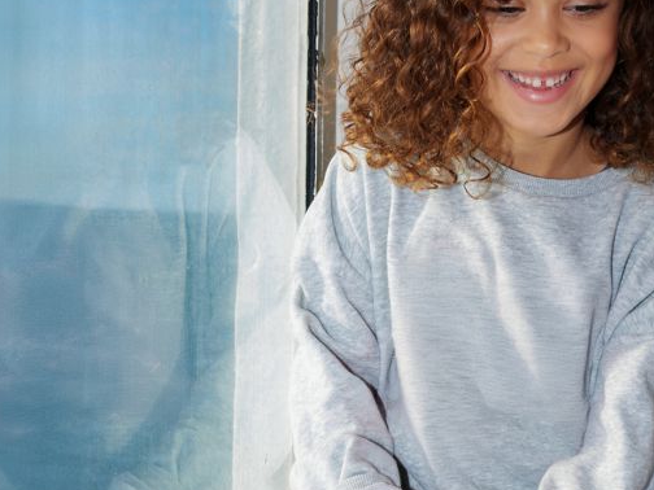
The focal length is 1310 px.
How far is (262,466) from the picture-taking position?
3.91 feet

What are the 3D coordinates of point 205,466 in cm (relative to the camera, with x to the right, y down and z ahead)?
(-10, 18, 110)

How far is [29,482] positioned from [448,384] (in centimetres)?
34

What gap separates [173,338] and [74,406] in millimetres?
159

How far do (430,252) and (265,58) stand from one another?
0.24 meters

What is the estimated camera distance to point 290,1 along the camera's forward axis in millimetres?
1203

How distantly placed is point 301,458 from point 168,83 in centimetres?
31

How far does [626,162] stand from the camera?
108 centimetres

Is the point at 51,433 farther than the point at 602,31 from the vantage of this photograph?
No

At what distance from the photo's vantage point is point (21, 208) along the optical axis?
0.81m

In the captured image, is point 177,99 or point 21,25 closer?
point 21,25

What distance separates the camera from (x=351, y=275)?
1073mm

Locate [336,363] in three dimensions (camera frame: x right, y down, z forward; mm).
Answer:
(8, 94, 1042)

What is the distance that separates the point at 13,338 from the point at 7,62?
0.54 feet

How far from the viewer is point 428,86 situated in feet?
3.51

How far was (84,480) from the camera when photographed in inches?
35.8

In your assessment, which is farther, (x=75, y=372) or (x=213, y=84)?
(x=213, y=84)

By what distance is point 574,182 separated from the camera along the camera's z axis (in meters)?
1.07

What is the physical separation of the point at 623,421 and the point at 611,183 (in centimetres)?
22

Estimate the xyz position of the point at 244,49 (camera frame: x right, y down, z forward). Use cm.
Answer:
(-7, -17, 113)

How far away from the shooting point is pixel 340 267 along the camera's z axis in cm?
107
